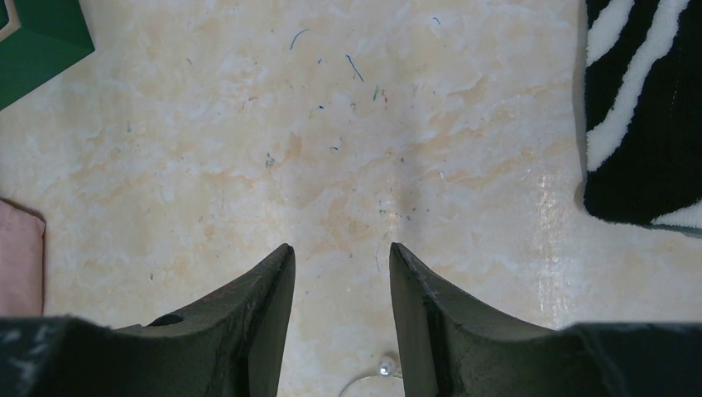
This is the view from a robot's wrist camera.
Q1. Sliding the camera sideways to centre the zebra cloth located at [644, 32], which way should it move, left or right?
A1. Right.

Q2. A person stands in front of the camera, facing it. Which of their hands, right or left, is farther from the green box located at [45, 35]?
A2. Left.

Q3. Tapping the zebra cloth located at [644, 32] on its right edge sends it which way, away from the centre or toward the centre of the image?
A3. Toward the centre.

